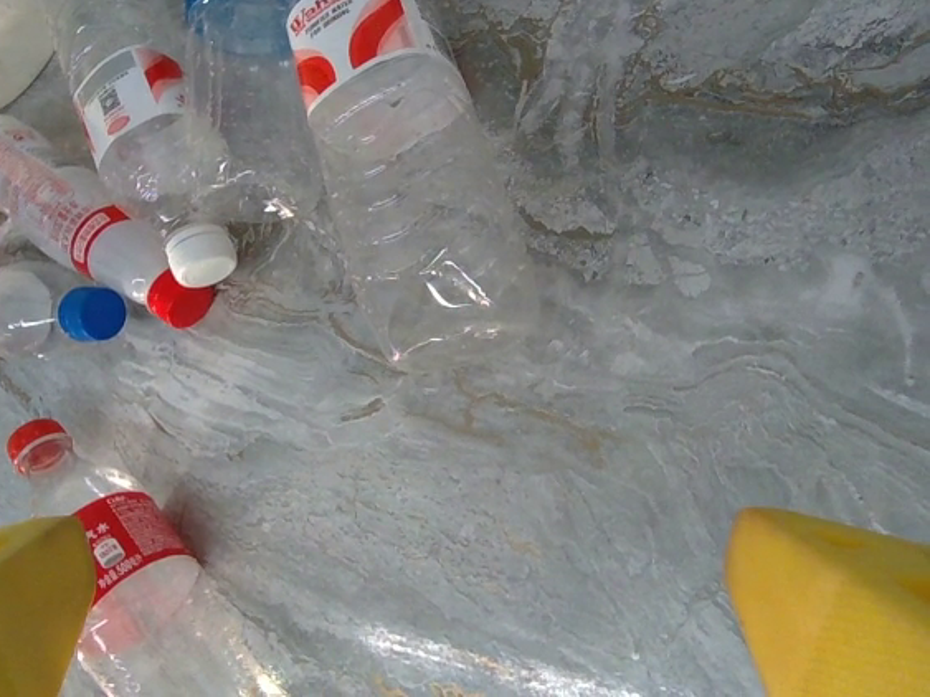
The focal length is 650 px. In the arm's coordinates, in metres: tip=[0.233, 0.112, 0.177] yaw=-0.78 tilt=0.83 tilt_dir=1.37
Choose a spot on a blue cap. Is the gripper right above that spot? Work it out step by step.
Blue cap: at (91, 312)
Spot straight below the gripper: (643, 483)
Offset right in the picture ≈ -0.266 m
Offset up in the picture ≈ 0.087 m
Picture right, in the arm's axes = (cos(yaw), sin(yaw)) = (cos(-0.78), sin(-0.78)) = (0.711, -0.703)
Picture up, in the arm's axes = (-sin(yaw), cos(yaw)) = (0.703, 0.711)
Move = offset right × picture right + offset up × picture up = -0.266 × (0.711, -0.703) + 0.087 × (0.703, 0.711) = (-0.128, 0.249) m
Goal = tip + move = (0.233, 0.112) + (-0.128, 0.249) = (0.105, 0.361) m
Distance to move = √((-0.128)² + 0.249²) = 0.280 m
Lined up (within 0.02 m)? 0.280 ≥ 0.02, so no
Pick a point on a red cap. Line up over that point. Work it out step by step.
Red cap: at (179, 304)
Spot straight below the gripper: (643, 483)
Offset right in the picture ≈ -0.218 m
Offset up in the picture ≈ 0.088 m
Picture right, in the arm's axes = (cos(yaw), sin(yaw)) = (cos(-0.78), sin(-0.78)) = (0.711, -0.703)
Picture up, in the arm's axes = (-sin(yaw), cos(yaw)) = (0.703, 0.711)
Move = offset right × picture right + offset up × picture up = -0.218 × (0.711, -0.703) + 0.088 × (0.703, 0.711) = (-0.093, 0.216) m
Goal = tip + move = (0.233, 0.112) + (-0.093, 0.216) = (0.140, 0.328) m
Distance to move = √((-0.093)² + 0.216²) = 0.235 m
Lined up before the move (within 0.02 m)? 0.235 ≥ 0.02, so no
